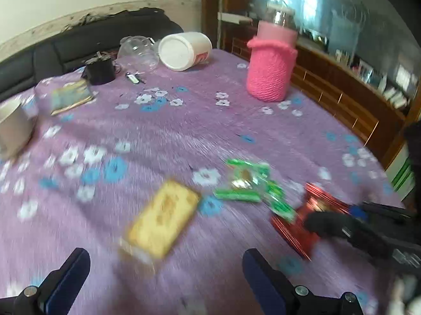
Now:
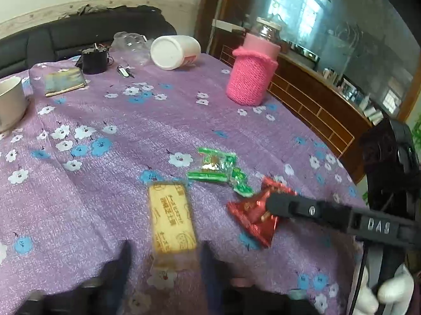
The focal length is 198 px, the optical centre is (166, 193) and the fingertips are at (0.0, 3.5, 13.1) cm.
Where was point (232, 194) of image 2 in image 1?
[269, 215]
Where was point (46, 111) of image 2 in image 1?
[52, 132]
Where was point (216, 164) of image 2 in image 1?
[248, 179]
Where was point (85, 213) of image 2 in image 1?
[102, 250]
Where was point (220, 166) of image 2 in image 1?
[253, 181]
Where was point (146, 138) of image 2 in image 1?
[165, 153]
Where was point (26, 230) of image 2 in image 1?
[40, 267]
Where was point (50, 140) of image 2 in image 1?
[58, 167]
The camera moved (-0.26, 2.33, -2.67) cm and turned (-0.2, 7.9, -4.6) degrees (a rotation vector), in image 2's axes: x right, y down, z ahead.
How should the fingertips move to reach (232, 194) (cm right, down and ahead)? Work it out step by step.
Same point in image 1: (269, 215)
Lens distortion: too large to triangulate
Depth by eye ≈ 20.2 cm
Right of the camera ≈ 7.1 cm
Down from the camera ≈ 0.1 cm
Offset = (right, down, depth) - fingertips = (7.1, 0.1, 20.2) - (0.0, 3.5, 13.1) = (7.1, -3.4, 7.1) cm
Would the fingertips close on that exact spot? no
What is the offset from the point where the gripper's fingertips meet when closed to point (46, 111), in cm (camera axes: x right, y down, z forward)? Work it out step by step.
Same point in image 1: (52, 132)
Lens distortion: too large to triangulate
Depth by eye ≈ 23.2 cm
Right of the camera ≈ -17.6 cm
Down from the camera ≈ -12.1 cm
Offset = (right, down, depth) - fingertips = (-17.6, -12.1, 23.2) - (0.0, 3.5, 13.1) = (-17.6, -15.6, 10.1) cm
Would the fingertips close on that exact spot? no
